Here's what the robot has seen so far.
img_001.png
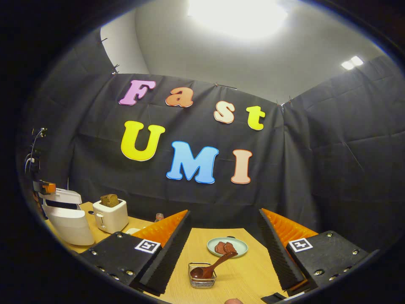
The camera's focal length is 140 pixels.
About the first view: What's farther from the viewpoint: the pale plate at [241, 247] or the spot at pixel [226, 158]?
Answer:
The spot at pixel [226, 158].
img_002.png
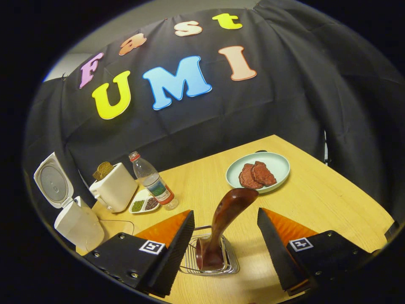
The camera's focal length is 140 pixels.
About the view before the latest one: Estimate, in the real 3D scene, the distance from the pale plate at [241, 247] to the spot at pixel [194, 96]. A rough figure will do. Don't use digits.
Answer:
One hundred twenty-seven centimetres.
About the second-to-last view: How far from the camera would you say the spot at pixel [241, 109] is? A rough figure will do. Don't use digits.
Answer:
One hundred thirteen centimetres.
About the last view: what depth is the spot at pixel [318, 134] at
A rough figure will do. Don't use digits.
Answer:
Fifty-two centimetres.
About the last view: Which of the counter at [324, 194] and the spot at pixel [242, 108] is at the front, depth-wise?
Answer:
The counter at [324, 194].
